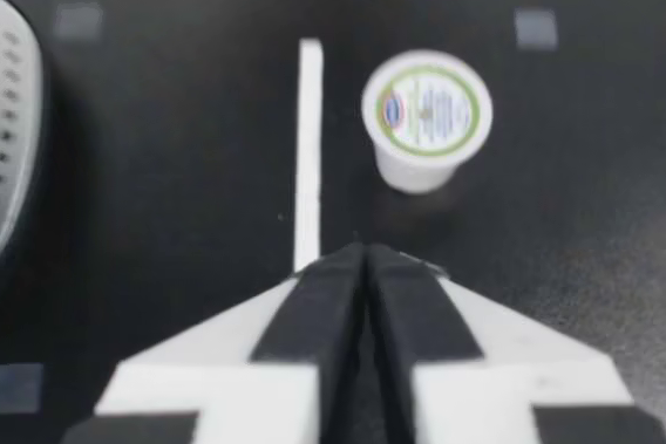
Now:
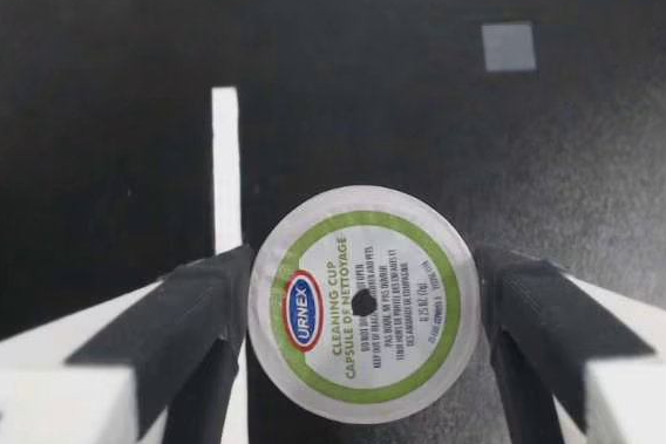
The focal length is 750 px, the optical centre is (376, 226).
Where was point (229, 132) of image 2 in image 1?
[312, 74]
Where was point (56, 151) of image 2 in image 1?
[175, 78]
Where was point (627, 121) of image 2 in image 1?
[630, 87]
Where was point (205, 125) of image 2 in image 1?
[294, 67]
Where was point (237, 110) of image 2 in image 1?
[321, 56]
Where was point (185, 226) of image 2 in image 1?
[274, 140]
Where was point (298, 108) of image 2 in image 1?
[368, 60]
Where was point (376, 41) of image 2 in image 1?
[432, 16]
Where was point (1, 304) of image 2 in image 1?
[122, 187]
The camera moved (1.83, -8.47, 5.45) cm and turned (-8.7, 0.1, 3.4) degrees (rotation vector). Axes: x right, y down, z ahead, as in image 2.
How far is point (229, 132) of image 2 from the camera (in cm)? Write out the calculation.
Same point in image 1: (312, 74)
Lens distortion: small
Without the rotation = (312, 74) rotated by (8.7, -0.1, -3.4) degrees = (295, -45)
Parallax in y = -45 - 132 = -177 px
Pixels from centre = -45 - 226 = -271 px
Depth = (focal length * move down - pixels from centre * move ahead) / parallax = (750 * (-8.47) - (-271) * 5.45) / (-177) = (-6352.5 - (-1476.95)) / (-177) = -4875.55 / (-177) = 27.5 cm
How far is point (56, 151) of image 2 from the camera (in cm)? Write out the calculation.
Same point in image 1: (175, 78)
Lens distortion: small
Without the rotation = (175, 78) rotated by (8.7, -0.1, -3.4) degrees = (153, -32)
Parallax in y = -32 - 151 = -183 px
Pixels from centre = -32 - 226 = -258 px
Depth = (focal length * move down - pixels from centre * move ahead) / parallax = (750 * (-8.47) - (-258) * 5.45) / (-183) = (-6352.5 - (-1406.1)) / (-183) = -4946.4 / (-183) = 27.0 cm
